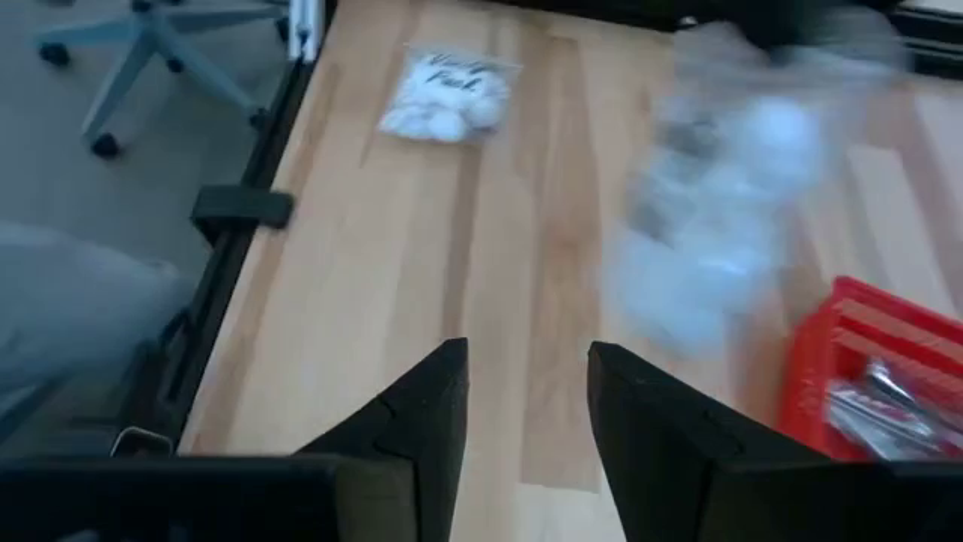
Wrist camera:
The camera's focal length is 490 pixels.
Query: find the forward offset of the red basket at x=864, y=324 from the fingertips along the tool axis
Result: 6.8 inches
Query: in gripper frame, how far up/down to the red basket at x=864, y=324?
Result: 3.1 inches down
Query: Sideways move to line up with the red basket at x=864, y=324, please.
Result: 8.9 inches to the right
